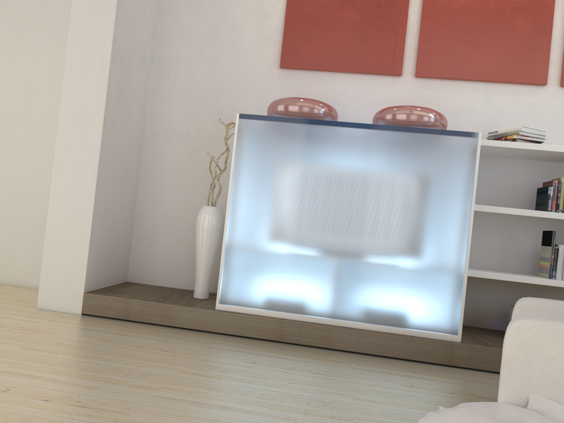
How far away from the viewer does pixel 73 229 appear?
11.7 feet

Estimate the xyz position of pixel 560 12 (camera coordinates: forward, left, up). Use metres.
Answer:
(3.85, -2.19, 1.56)

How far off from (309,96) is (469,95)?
4.22ft

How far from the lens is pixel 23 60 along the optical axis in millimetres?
4447

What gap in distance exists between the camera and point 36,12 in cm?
445

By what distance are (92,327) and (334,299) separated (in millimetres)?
1621

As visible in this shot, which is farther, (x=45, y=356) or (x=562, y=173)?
(x=562, y=173)

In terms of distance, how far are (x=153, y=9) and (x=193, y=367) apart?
308 centimetres

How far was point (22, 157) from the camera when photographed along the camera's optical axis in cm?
442

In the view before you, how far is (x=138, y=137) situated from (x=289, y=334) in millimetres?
2109

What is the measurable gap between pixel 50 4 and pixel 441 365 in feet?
14.6

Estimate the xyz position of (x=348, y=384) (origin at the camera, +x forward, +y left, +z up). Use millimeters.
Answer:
(2620, -359, -929)

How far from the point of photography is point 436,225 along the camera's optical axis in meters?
3.26

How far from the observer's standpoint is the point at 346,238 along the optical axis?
10.9 feet

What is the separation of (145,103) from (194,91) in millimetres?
437

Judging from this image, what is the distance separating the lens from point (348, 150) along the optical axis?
11.0 feet

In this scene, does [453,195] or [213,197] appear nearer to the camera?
[453,195]

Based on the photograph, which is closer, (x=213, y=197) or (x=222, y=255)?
(x=222, y=255)

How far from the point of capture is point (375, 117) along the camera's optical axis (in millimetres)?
3571

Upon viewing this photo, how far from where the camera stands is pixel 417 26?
3.98 m

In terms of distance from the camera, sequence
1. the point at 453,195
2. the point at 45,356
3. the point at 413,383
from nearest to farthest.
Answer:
the point at 45,356 < the point at 413,383 < the point at 453,195

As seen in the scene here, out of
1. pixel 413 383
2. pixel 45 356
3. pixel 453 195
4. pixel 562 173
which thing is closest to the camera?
pixel 45 356

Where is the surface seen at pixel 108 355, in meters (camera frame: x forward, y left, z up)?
(2.68, 0.95, -0.79)
